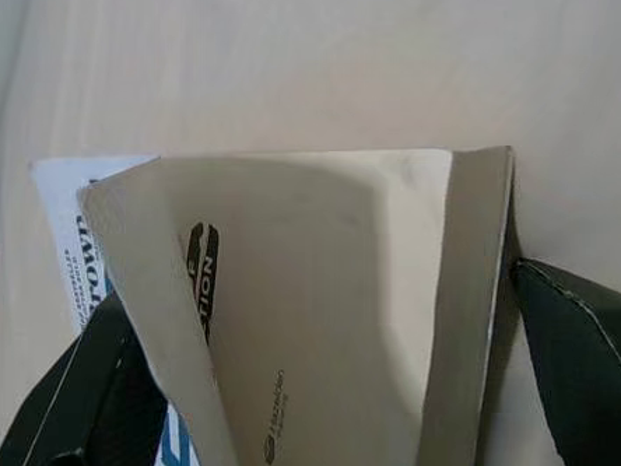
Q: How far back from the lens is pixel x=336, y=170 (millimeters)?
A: 112 millimeters
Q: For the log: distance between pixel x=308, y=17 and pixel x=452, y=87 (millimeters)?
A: 61 millimeters
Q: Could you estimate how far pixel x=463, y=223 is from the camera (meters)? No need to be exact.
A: 0.10 meters
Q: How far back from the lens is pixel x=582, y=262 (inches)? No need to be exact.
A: 4 inches
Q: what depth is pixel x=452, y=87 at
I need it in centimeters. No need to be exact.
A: 11 centimeters
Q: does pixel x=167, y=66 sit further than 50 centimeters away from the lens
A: No
